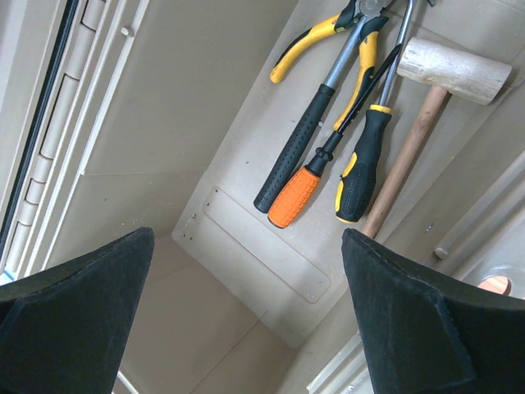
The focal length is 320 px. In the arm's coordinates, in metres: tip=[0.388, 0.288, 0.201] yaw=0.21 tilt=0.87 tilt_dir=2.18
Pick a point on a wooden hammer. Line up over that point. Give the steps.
Wooden hammer: at (455, 70)
Going straight down, the gripper lands at: (330, 201)
Offset right in the picture: about 0.097 m
Offset up in the picture: about 0.104 m
Picture right, in the arm's axes = (cos(yaw), sin(yaw)) = (cos(0.21), sin(0.21)) = (0.978, 0.208)
Picture up, in the arm's axes = (-sin(yaw), cos(yaw)) = (-0.208, 0.978)
Move = offset right * picture right + offset up * picture up = 0.097 * (0.978, 0.208) + 0.104 * (-0.208, 0.978) = (0.073, 0.122) m
Target = tip + move = (0.388, 0.288) + (0.073, 0.122) = (0.461, 0.410) m
Distance to move = sqrt(0.073^2 + 0.122^2) = 0.142 m
Already lined up (within 0.02 m)? 0.142 >= 0.02, so no
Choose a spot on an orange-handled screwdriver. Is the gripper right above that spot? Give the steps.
Orange-handled screwdriver: at (294, 197)
Going straight down, the gripper lands at: (330, 201)
Offset right in the picture: about -0.030 m
Offset up in the picture: about 0.005 m
Picture right, in the arm's axes = (cos(yaw), sin(yaw)) = (cos(0.21), sin(0.21)) = (0.978, 0.208)
Picture up, in the arm's axes = (-sin(yaw), cos(yaw)) = (-0.208, 0.978)
Move = offset right * picture right + offset up * picture up = -0.030 * (0.978, 0.208) + 0.005 * (-0.208, 0.978) = (-0.030, -0.001) m
Target = tip + move = (0.388, 0.288) + (-0.030, -0.001) = (0.358, 0.287) m
Distance to move = sqrt((-0.030)^2 + (-0.001)^2) = 0.030 m
Lined up (within 0.02 m)? 0.030 >= 0.02, so no
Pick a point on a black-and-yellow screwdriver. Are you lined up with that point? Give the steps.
Black-and-yellow screwdriver: at (361, 165)
Going straight down, the gripper lands at: (330, 201)
Offset right in the picture: about 0.032 m
Offset up in the picture: about 0.035 m
Picture right, in the arm's axes = (cos(yaw), sin(yaw)) = (cos(0.21), sin(0.21)) = (0.978, 0.208)
Picture up, in the arm's axes = (-sin(yaw), cos(yaw)) = (-0.208, 0.978)
Move = offset right * picture right + offset up * picture up = 0.032 * (0.978, 0.208) + 0.035 * (-0.208, 0.978) = (0.024, 0.041) m
Target = tip + move = (0.388, 0.288) + (0.024, 0.041) = (0.412, 0.329) m
Distance to move = sqrt(0.024^2 + 0.041^2) = 0.048 m
Lined up (within 0.02 m)? 0.048 >= 0.02, so no
